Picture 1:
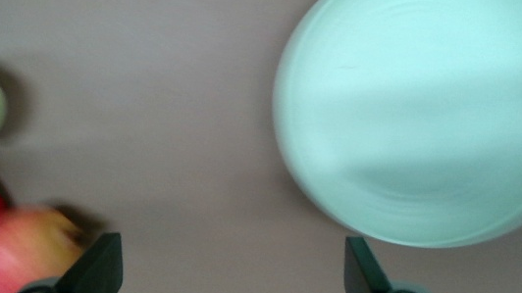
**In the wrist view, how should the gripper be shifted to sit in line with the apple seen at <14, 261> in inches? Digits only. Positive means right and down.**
-7.4, +3.2

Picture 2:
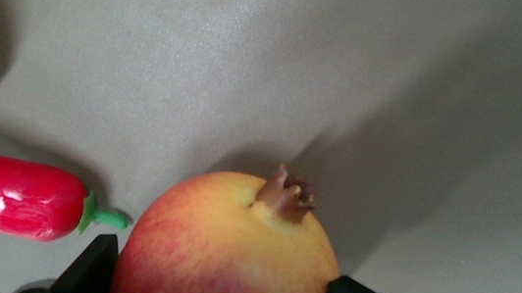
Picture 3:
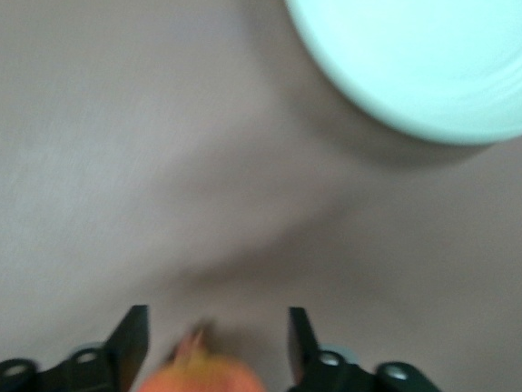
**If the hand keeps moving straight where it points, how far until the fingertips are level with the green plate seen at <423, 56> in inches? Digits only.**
2.5

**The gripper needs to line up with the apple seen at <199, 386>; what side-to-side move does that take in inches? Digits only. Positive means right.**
-0.3

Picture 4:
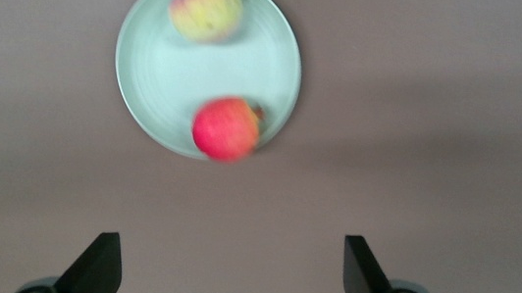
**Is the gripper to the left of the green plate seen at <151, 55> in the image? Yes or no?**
No.

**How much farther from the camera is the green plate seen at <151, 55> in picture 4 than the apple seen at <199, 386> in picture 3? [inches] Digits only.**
13.2

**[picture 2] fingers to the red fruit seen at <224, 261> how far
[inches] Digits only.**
2.0

